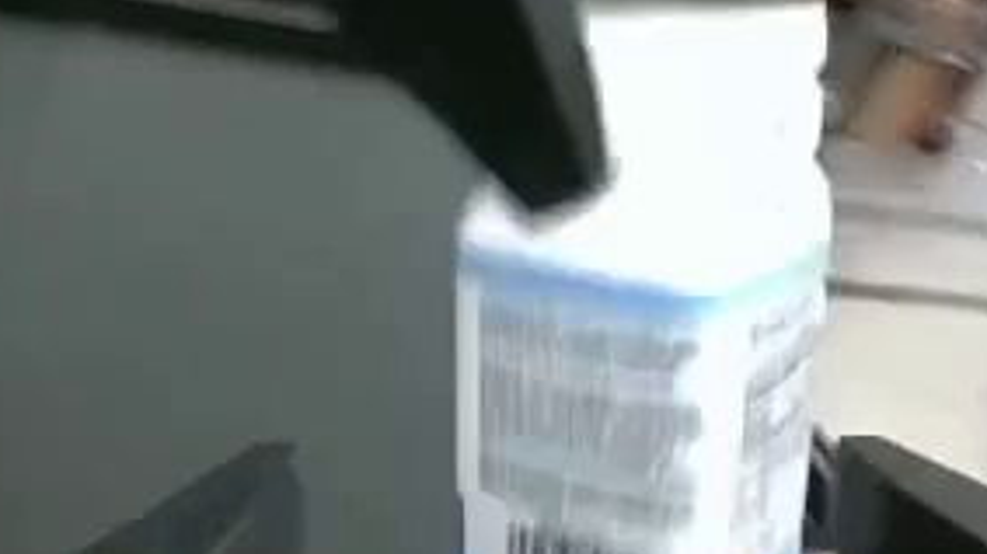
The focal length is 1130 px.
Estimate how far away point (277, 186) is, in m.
0.53
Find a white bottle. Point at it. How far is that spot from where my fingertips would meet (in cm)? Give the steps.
Where the fingertips would meet: at (565, 481), depth ≈ 10.9 cm
White bottle: at (639, 301), depth ≈ 12.4 cm
Ahead = object depth - fingertip depth = 12.4 - 10.9 = 1.5 cm
Right of the fingertips ≈ 1.0 cm
Down from the fingertips ≈ -1.7 cm
Total distance = √(ahead² + right² + down²) = √(1.5² + 1.0² + (-1.7)²) = 2.5 cm
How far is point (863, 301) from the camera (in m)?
2.71
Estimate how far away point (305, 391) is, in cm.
41.8
